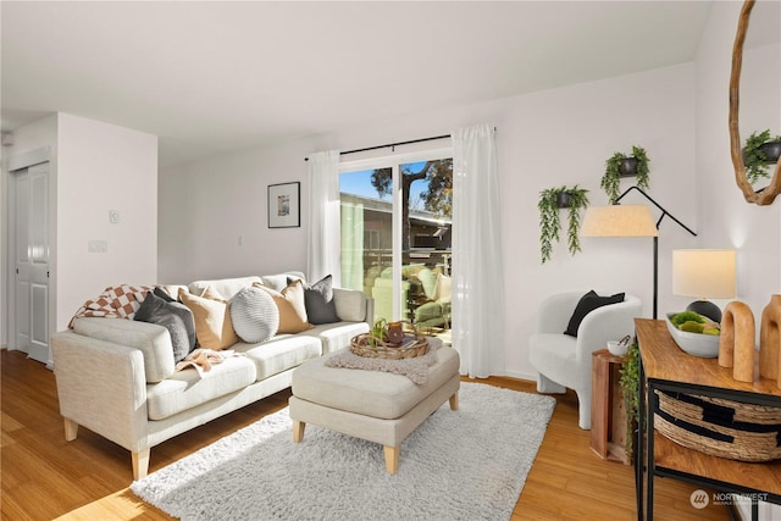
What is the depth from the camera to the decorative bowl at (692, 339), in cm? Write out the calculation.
Edges: (666, 327), (719, 350)
Actual span across the line of sight ≈ 19.1 cm
Span in the image = √((719 - 666)² + (350 - 327)²) = 58 px
Focal length ≈ 400 px
Depth = focal length · actual span / span in the image = 400 · 19.1 / 58 = 131.7 cm
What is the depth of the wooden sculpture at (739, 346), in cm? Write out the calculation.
Edges: (740, 301), (735, 380)
Actual span across the line of sight ≈ 21.8 cm
Span in the image = √((740 - 735)² + (380 - 301)²) = 79 px
Depth = focal length · actual span / span in the image = 400 · 21.8 / 79 = 110.4 cm
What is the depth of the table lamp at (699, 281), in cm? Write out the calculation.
Edges: (718, 249), (718, 322)
Actual span across the line of sight ≈ 30.5 cm
Span in the image = 322 - 249 = 73 px
Depth = focal length · actual span / span in the image = 400 · 30.5 / 73 = 167.1 cm
